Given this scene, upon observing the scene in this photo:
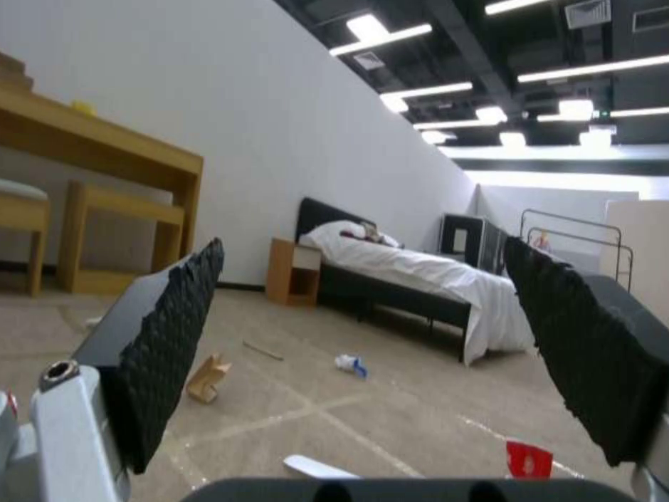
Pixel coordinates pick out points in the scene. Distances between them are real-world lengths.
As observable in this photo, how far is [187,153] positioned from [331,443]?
188.6cm

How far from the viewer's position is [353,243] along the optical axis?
320.7 centimetres

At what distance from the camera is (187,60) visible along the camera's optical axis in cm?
269.4

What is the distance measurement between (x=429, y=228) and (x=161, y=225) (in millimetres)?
4271

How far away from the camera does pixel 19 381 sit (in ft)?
3.278

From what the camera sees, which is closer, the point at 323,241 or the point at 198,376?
the point at 198,376

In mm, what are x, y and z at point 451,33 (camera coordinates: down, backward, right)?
(-2603, -5486, 1872)

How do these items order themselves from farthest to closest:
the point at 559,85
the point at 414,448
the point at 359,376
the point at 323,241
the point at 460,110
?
the point at 460,110 → the point at 559,85 → the point at 323,241 → the point at 359,376 → the point at 414,448

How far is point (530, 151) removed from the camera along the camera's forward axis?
25.594ft

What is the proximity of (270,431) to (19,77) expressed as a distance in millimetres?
1837

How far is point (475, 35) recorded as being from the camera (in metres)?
5.452

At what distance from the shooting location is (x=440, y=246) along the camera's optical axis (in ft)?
19.245

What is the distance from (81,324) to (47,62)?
139.2 cm

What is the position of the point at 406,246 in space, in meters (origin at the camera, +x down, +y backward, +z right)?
(-0.054, -5.236, 1.089)

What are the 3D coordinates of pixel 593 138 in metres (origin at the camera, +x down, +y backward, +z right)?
(-1.764, -7.134, 5.408)

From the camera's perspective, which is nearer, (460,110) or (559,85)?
(559,85)

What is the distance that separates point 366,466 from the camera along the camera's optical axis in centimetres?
96.8

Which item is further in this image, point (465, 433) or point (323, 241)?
point (323, 241)

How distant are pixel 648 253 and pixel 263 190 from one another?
188.37 inches

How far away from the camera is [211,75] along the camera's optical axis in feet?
9.327

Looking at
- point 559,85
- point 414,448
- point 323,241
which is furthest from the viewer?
point 559,85

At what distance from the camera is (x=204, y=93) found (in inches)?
110.84

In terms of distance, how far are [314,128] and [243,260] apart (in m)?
1.319
